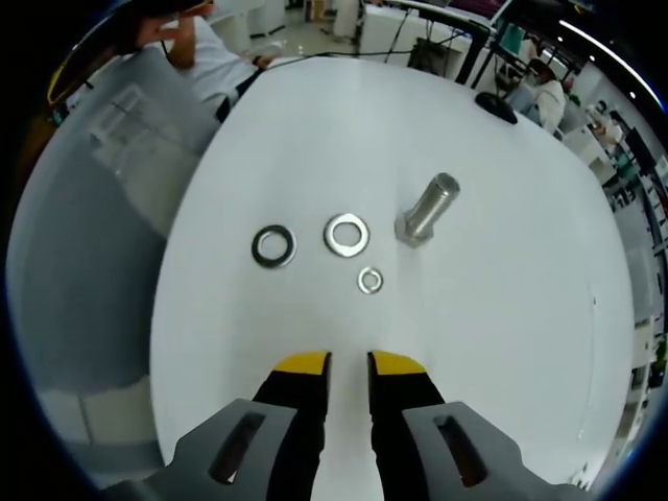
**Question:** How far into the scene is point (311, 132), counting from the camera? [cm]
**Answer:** 21.5 centimeters.

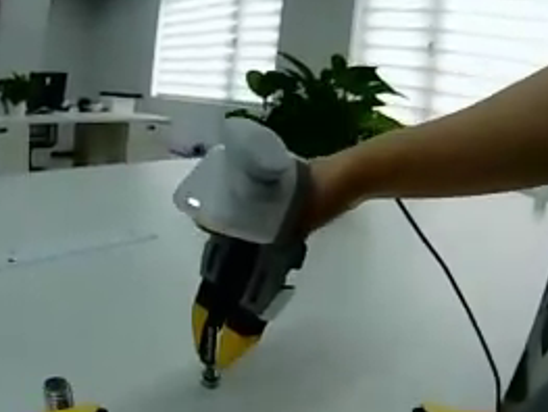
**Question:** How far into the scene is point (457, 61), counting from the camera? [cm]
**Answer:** 230.7 centimeters.

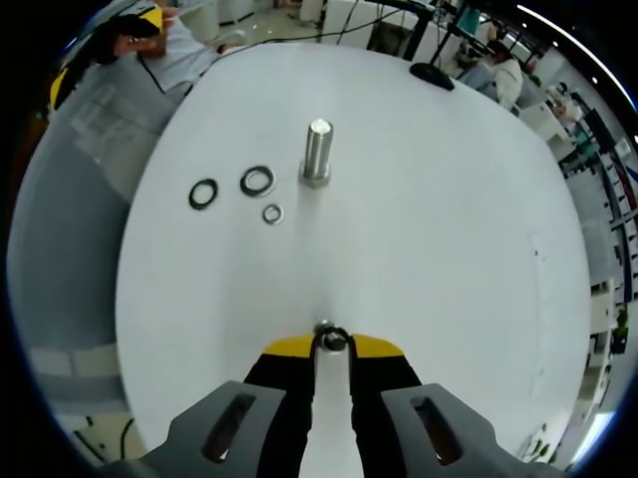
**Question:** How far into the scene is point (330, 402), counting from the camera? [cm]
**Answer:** 14.2 centimeters.

